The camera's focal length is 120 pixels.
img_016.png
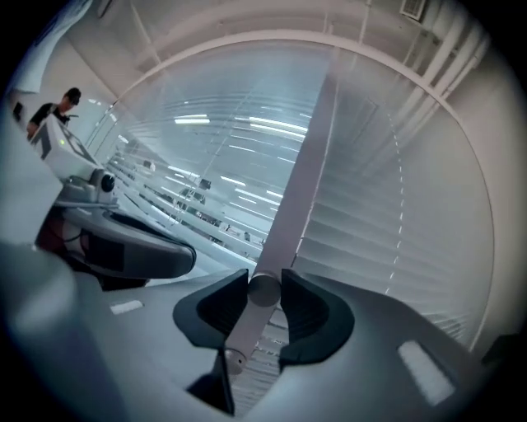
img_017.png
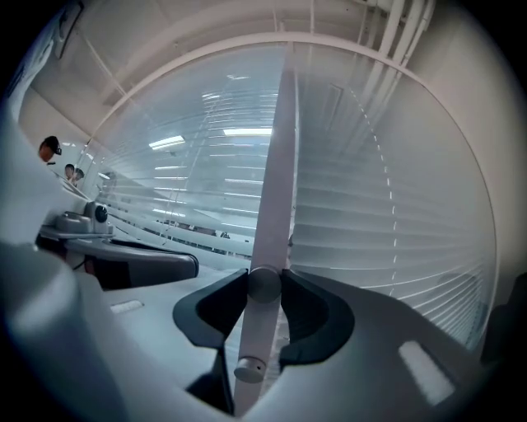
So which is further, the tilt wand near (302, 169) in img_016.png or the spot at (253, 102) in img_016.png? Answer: The spot at (253, 102) in img_016.png.
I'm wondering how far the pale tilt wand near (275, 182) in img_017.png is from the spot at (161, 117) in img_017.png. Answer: 450mm.
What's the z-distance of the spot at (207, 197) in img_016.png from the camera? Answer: 182mm.
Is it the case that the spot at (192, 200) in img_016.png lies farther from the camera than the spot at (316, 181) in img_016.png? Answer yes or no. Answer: Yes.
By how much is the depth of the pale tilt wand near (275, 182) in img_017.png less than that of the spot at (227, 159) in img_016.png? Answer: 76mm.
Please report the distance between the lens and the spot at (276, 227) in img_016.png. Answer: 127mm.
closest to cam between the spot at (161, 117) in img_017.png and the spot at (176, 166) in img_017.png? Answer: The spot at (176, 166) in img_017.png.
